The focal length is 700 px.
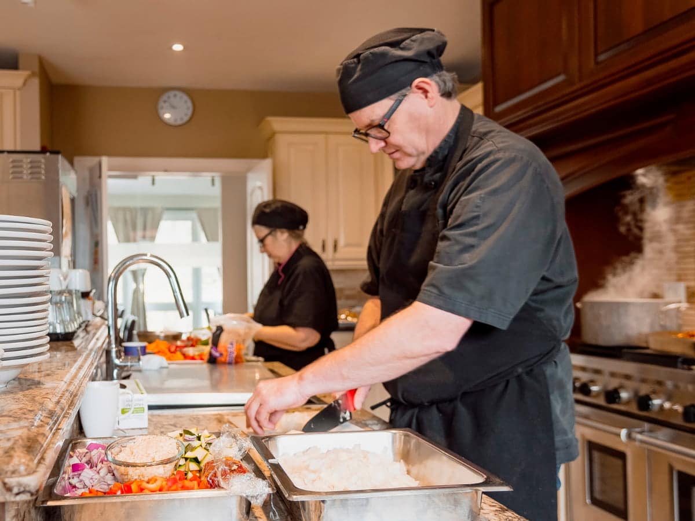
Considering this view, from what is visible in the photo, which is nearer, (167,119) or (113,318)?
(113,318)

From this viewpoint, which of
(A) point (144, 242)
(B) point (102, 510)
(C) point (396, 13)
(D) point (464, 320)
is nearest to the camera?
(B) point (102, 510)

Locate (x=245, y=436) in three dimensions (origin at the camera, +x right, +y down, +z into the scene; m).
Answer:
(-0.18, 0.32, 1.26)

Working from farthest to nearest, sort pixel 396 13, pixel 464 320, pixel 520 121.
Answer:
pixel 396 13 → pixel 520 121 → pixel 464 320

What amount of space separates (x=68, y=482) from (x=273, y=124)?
468cm

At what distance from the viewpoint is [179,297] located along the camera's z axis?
181 cm

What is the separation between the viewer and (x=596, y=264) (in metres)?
2.91

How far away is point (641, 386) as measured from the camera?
229 centimetres

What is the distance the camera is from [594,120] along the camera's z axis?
7.80 feet

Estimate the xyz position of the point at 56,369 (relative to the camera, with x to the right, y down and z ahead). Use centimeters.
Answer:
(-48, 18, 117)

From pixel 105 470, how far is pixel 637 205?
2.32m

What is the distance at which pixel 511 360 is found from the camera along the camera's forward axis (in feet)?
4.79

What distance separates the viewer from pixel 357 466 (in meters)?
1.08

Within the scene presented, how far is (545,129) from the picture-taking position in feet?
8.33

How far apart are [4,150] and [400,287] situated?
11.9 feet

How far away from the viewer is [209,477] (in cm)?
97

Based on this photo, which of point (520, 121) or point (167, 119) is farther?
point (167, 119)

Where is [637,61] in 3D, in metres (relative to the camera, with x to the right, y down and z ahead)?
(0.84, -0.58, 2.05)

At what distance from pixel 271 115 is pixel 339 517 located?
526 centimetres

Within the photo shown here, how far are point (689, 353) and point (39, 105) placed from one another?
4357 millimetres

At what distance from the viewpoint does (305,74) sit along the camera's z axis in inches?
212

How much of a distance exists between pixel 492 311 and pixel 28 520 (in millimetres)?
812
